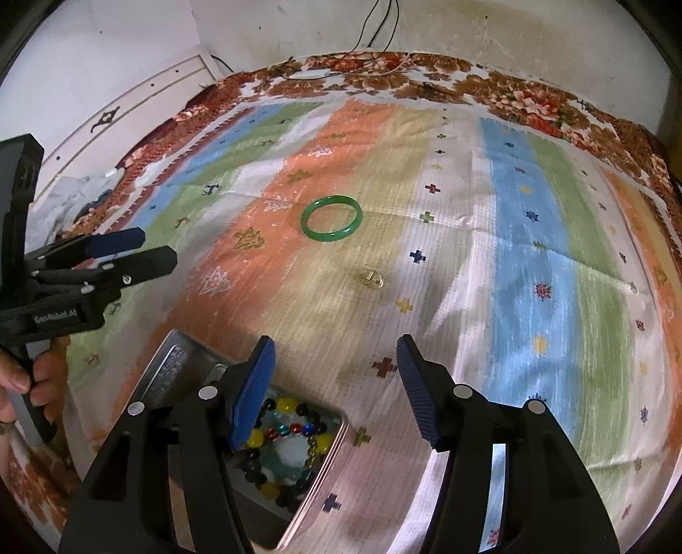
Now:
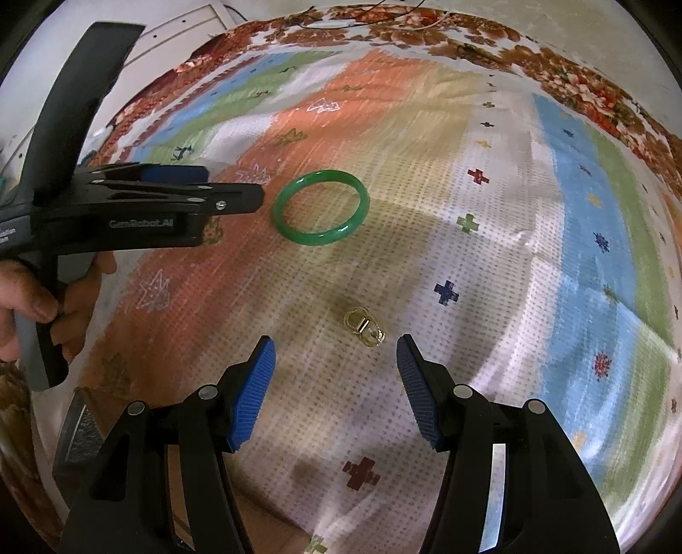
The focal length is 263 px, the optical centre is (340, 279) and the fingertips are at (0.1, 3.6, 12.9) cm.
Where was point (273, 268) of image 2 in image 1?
[307, 256]
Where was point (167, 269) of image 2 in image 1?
[224, 266]
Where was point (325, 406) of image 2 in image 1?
[354, 328]
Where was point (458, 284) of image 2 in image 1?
[424, 251]
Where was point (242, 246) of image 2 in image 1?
[281, 246]
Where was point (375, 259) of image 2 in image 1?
[371, 243]
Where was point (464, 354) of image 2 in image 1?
[435, 287]
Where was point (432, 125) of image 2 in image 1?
[399, 159]
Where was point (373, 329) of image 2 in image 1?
[376, 279]
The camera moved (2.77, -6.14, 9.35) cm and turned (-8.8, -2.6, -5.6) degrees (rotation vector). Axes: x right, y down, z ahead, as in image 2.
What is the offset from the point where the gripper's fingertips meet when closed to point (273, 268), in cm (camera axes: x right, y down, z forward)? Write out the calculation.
Same point in image 1: (307, 256)
Lens distortion: small
Corrected for the turn = (307, 256) rotated by (8.8, 2.6, 5.6) degrees = (323, 212)
Disparity in y = 212 - 268 = -56 px
Pixels from centre = 212 - 279 = -67 px
Depth = (focal length * move down - pixels from centre * move ahead) / disparity = (263 * (-6.14) - (-67) * 9.35) / (-56) = (-1614.82 - (-626.45)) / (-56) = -988.37 / (-56) = 17.6 cm
Right of the camera = (x - centre x) * depth / focal length = (273 - 340) * 17.6 / 263 = -4.5 cm
Down from the camera = (y - centre y) * depth / focal length = (268 - 279) * 17.6 / 263 = -0.7 cm
From the fingertips = (right, down, depth) - fingertips = (-4.5, -0.7, 17.6) - (0.1, 3.6, 12.9) = (-4.6, -4.3, 4.7) cm
Is that point where the fingertips would close? no
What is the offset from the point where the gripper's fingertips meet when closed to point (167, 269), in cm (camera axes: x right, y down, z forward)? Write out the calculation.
Same point in image 1: (224, 266)
Lens distortion: too large to triangulate
Depth by eye: about 18.3 cm
Right of the camera: about -14.2 cm
Down from the camera: about -0.8 cm
From the fingertips = (right, down, depth) - fingertips = (-14.2, -0.8, 18.3) - (0.1, 3.6, 12.9) = (-14.3, -4.4, 5.4) cm
Is that point where the fingertips would close? no
